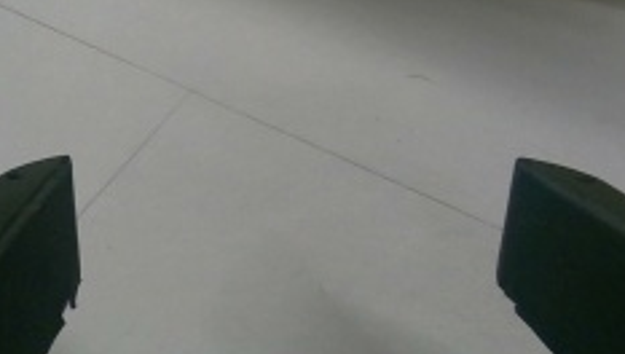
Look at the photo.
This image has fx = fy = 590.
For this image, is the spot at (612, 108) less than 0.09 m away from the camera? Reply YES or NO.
NO.
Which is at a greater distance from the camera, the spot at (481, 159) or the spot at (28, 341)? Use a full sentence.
Looking at the spot at (481, 159) and the spot at (28, 341), the one further back is the spot at (481, 159).
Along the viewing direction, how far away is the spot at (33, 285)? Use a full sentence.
The photo places the spot at (33, 285) at a depth of 0.076 m.
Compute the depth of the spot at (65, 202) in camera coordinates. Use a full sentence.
The spot at (65, 202) is at a depth of 0.088 m.
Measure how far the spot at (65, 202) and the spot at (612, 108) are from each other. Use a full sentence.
The estimated distance from the spot at (612, 108) to the spot at (65, 202) is 0.158 m.
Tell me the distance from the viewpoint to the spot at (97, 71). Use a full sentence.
The spot at (97, 71) lies at roughly 0.177 m from the camera.
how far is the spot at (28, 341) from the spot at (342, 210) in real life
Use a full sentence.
As the crow flies, the spot at (342, 210) to the spot at (28, 341) is 0.094 m.
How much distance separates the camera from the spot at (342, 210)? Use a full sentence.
Looking through the camera, the spot at (342, 210) is about 0.155 m away.
